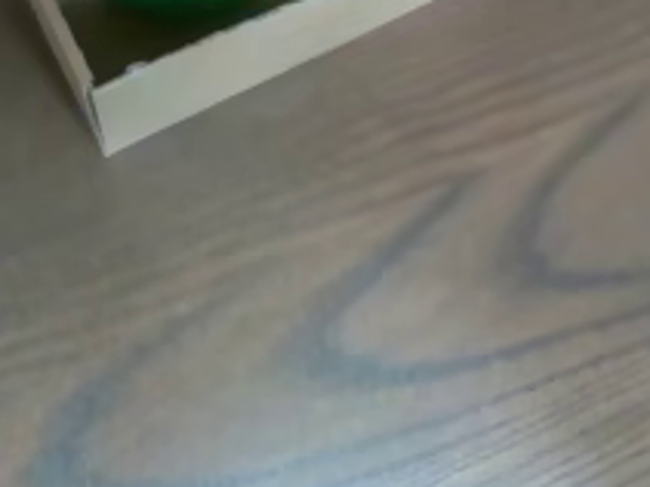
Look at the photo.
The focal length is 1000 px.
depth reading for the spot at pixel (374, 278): 0.42 metres
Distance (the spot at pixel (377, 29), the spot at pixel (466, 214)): 0.09 metres
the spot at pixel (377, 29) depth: 0.43 metres
